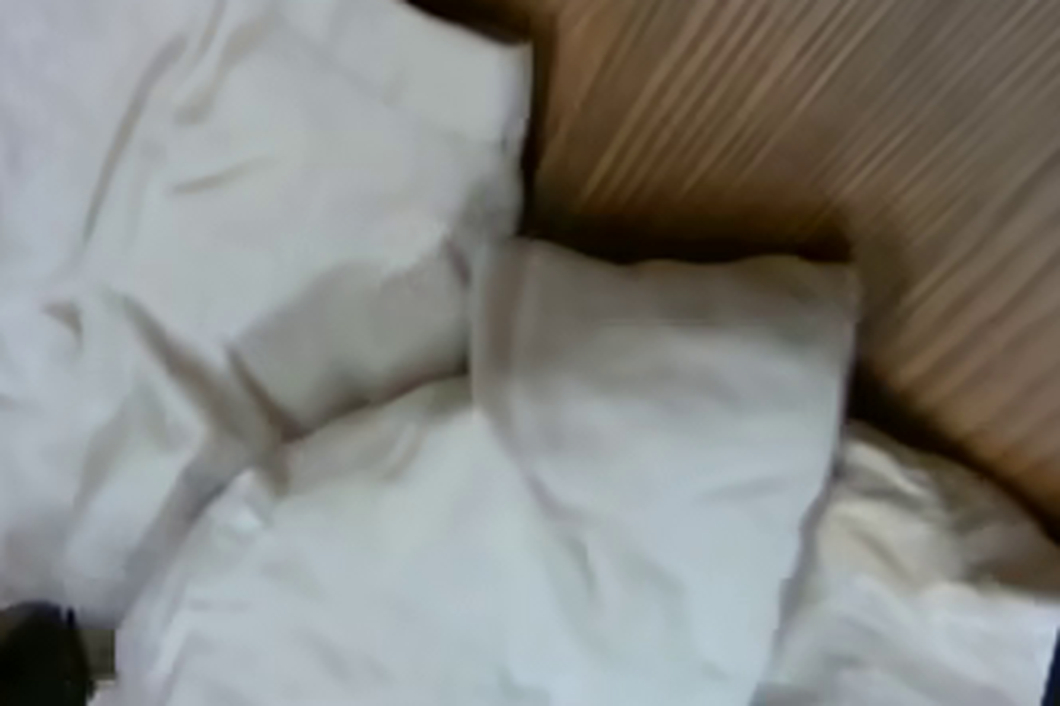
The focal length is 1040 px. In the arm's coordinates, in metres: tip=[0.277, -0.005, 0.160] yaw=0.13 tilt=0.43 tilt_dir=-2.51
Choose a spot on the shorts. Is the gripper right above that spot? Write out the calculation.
Shorts: pixel (483, 477)
Going straight down, the gripper lands at: (867, 3)
Offset right in the picture ≈ -0.067 m
Offset up in the picture ≈ -0.109 m
Picture right, in the arm's axes = (cos(yaw), sin(yaw)) = (cos(0.13), sin(0.13)) = (0.992, 0.130)
Picture up, in the arm's axes = (-sin(yaw), cos(yaw)) = (-0.130, 0.992)
Move = offset right × picture right + offset up × picture up = -0.067 × (0.992, 0.130) + (-0.109) × (-0.130, 0.992) = (-0.052, -0.117) m
Goal = tip + move = (0.277, -0.005) + (-0.052, -0.117) = (0.225, -0.122) m
Distance to move = √((-0.052)² + (-0.117)²) = 0.128 m
Lined up (within 0.02 m)? 0.128 ≥ 0.02, so no
